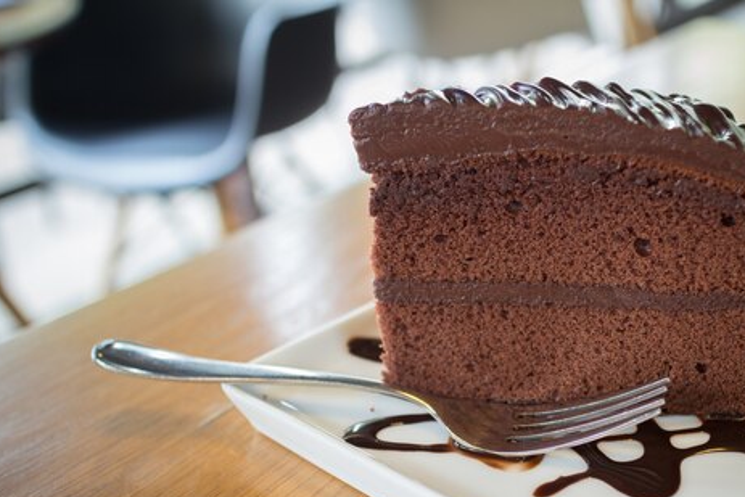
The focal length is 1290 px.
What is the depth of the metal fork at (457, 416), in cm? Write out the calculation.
Edges: (98, 365), (665, 405)
Real size: about 16.8 cm
Apparent size = sqrt((665 - 98)^2 + (405 - 365)^2) = 568 px
Depth = focal length * real size / apparent size = 1290 * 16.8 / 568 = 38.2 cm
